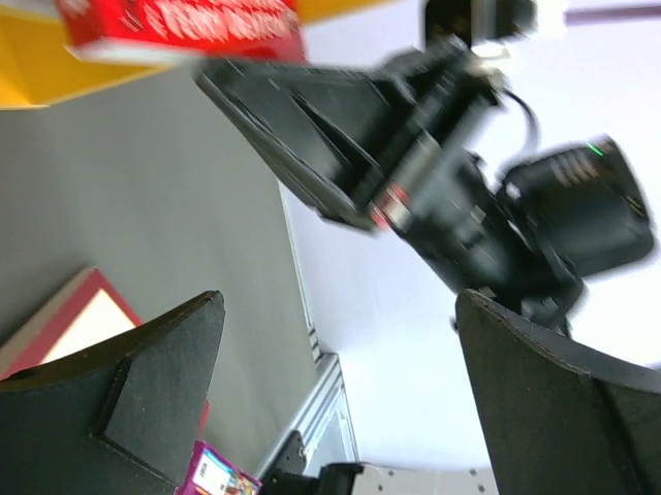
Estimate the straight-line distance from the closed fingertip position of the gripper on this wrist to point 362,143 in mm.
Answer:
77

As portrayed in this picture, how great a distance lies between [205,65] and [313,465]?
2.375 ft

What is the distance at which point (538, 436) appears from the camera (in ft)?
0.28

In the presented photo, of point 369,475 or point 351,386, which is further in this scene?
point 351,386

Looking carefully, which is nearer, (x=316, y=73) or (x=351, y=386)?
(x=316, y=73)

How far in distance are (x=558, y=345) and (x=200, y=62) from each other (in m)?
0.15

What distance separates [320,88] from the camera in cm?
17.2

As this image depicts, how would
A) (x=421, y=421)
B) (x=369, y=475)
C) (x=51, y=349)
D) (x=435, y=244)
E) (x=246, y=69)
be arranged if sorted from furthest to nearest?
(x=421, y=421)
(x=369, y=475)
(x=51, y=349)
(x=435, y=244)
(x=246, y=69)

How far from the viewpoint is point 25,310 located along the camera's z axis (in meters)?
0.29

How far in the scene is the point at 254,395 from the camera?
0.56 m

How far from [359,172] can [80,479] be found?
14.9 centimetres

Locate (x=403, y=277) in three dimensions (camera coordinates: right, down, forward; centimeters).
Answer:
(12.4, 5.5, 74.3)

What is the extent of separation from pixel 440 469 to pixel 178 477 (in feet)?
2.98

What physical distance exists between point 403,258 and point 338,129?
22.41 inches

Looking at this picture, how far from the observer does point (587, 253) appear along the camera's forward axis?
21.9 cm

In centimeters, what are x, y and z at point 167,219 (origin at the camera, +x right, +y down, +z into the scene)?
(-17.9, -3.1, 42.9)

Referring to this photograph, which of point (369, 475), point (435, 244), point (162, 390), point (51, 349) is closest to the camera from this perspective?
point (162, 390)

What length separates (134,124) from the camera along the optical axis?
0.40 metres

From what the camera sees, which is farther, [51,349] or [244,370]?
[244,370]

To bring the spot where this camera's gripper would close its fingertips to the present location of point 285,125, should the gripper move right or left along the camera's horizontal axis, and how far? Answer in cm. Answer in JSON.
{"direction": "left", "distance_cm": 2.2}

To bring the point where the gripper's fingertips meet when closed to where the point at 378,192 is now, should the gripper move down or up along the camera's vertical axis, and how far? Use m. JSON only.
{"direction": "up", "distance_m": 0.044}

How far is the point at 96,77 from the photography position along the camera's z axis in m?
0.28

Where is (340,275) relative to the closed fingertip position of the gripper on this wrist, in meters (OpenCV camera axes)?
(0.008, 0.034, 0.632)

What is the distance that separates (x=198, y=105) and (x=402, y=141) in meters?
0.38

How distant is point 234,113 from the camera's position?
0.520ft

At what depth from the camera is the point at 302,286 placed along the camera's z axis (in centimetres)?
73.4

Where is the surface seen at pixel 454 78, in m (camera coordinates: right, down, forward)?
(0.057, -0.081, 0.191)
